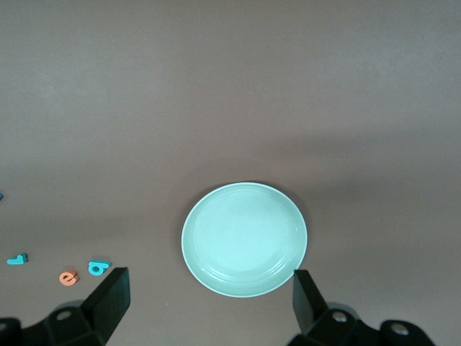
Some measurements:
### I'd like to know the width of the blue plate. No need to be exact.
That'd be about 20 cm.

